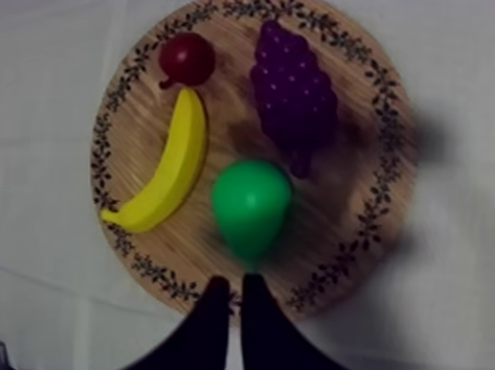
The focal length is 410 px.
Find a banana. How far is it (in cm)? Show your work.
Pixel: (154, 204)
Endpoints: (127, 229), (203, 113)
Apparent size = √((203 − 127)² + (229 − 113)²) = 139 px
Real size ≈ 12.3 cm
Distance from the camera = focal length × real size ÷ apparent size = 410 × 12.3 ÷ 139 = 36.3 cm
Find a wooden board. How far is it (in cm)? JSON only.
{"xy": [346, 217], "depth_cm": 31.8}
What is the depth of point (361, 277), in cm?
30.9
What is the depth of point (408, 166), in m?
0.30
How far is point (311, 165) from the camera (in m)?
0.33
